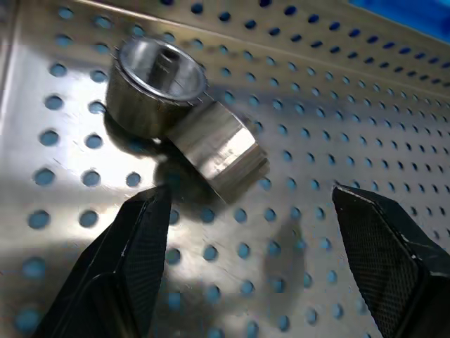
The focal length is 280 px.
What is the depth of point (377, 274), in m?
0.072
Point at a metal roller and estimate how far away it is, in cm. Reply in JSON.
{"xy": [159, 91], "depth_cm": 9.5}
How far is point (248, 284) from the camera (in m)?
0.114
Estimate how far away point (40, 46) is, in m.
0.110
